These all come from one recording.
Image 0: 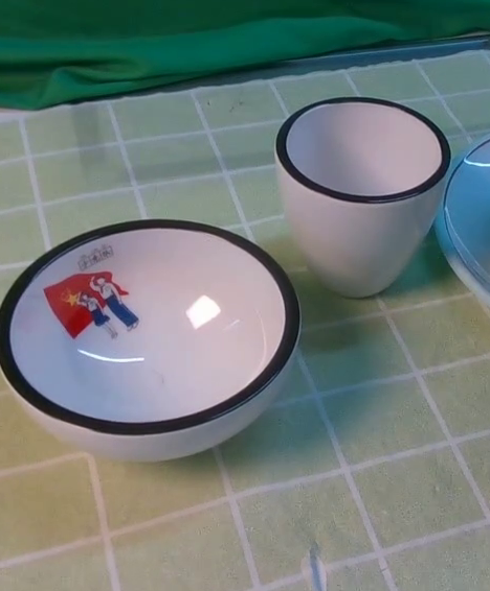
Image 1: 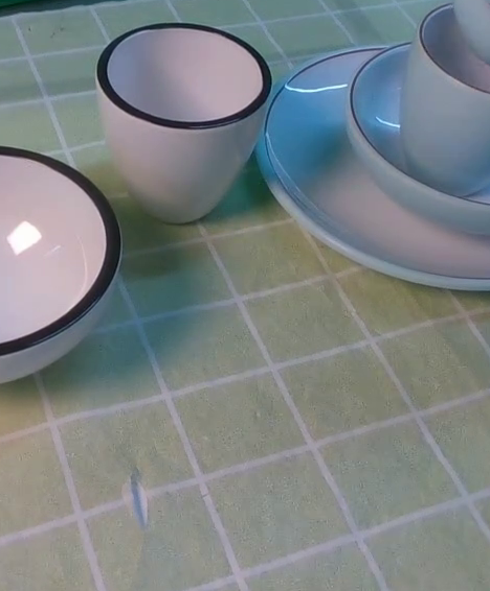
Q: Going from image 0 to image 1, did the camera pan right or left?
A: right
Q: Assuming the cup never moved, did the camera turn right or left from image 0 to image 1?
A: right
